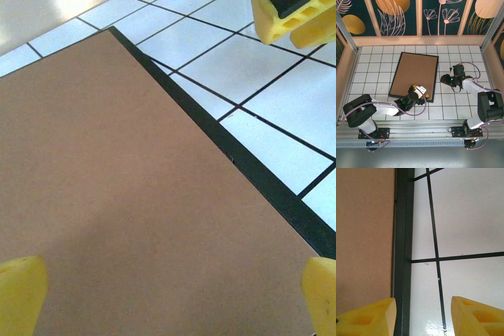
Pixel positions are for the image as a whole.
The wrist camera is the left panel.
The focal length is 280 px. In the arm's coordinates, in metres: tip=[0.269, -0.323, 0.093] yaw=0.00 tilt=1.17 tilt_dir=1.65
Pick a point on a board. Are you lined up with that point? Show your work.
Board: at (101, 197)
Where the gripper would land, going straight down: (199, 321)
Error right in the picture ~ -0.074 m
Error up in the picture ~ 0.095 m
Picture right, in the arm's axes = (cos(yaw), sin(yaw)) = (cos(0.00), sin(0.00)) = (1.000, 0.000)
Picture up, in the arm's axes = (-sin(yaw), cos(yaw)) = (0.000, 1.000)
Move = error right * picture right + error up * picture up = -0.074 * (1.000, 0.000) + 0.095 * (0.000, 1.000) = (-0.074, 0.095) m
Target = tip + move = (0.269, -0.323) + (-0.074, 0.095) = (0.195, -0.228) m
Distance to move = sqrt((-0.074)**2 + 0.095**2) = 0.120 m
Lined up (within 0.02 m)? 0.120 >= 0.02, so no
